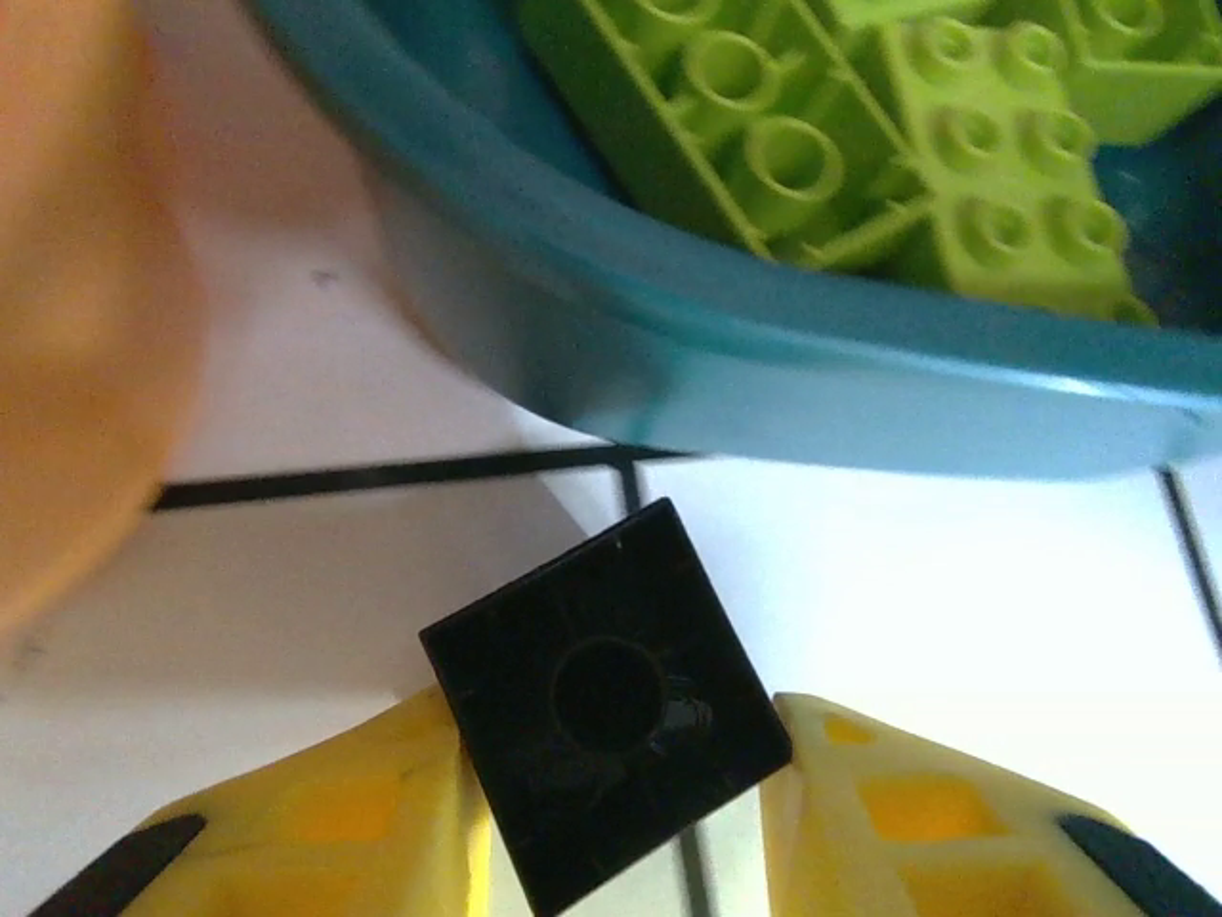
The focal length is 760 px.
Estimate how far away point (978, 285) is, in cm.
10.9
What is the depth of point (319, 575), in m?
0.101
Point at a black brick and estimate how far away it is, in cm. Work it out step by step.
Position in the image: (608, 698)
Edge pixels: (535, 572), (668, 838)
Size in the image = √((668 − 535)² + (838 − 572)²) = 297 px
Physical size ≈ 3.1 cm
Distance from the camera = focal length × physical size ÷ size in the image = 760 × 3.1 ÷ 297 = 7.9 cm
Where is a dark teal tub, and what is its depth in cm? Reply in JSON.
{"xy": [764, 363], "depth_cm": 5.7}
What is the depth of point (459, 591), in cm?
10.4
